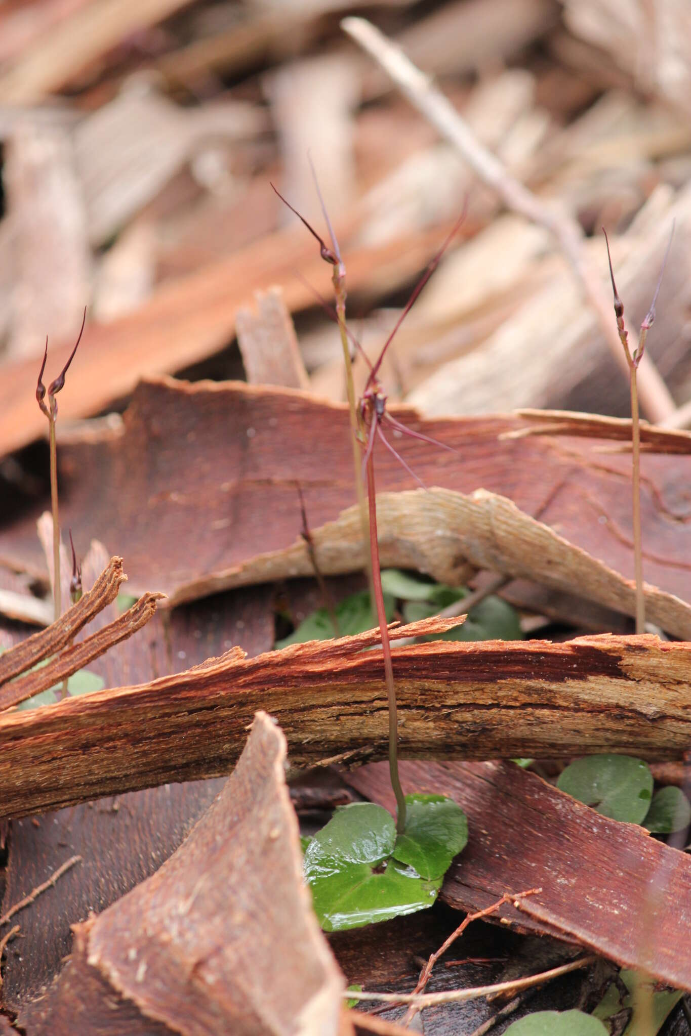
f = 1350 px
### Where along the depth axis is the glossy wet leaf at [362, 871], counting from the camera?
243 mm.

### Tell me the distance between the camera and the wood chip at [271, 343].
362 mm.

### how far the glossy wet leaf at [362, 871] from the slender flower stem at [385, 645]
43 mm.

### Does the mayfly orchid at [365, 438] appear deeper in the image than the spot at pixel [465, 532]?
No.

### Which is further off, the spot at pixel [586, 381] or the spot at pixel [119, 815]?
The spot at pixel [586, 381].

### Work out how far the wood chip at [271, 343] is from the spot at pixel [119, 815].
146 mm.

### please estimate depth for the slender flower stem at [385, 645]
235 mm.

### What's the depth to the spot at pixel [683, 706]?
244 mm.

